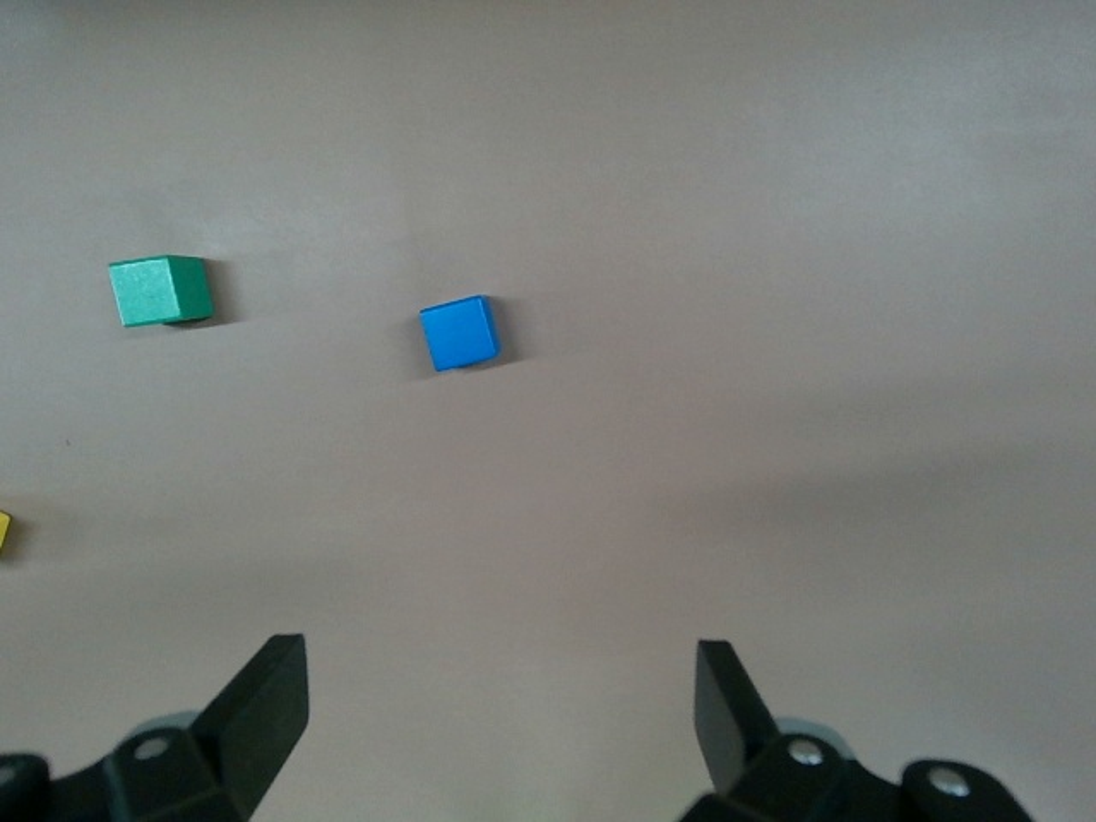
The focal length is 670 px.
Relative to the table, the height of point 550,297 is 0 millimetres.
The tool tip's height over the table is 412 millimetres.
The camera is 562 millimetres above the table.
